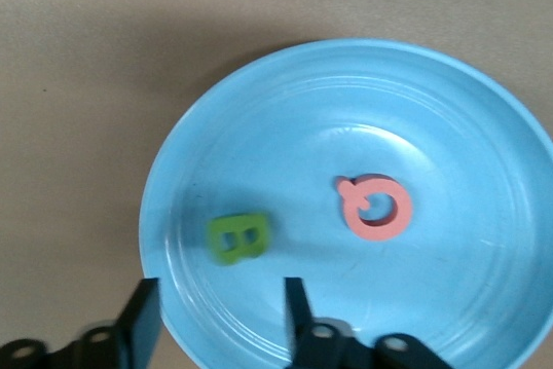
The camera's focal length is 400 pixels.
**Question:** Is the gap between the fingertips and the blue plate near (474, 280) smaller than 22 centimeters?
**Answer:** Yes.

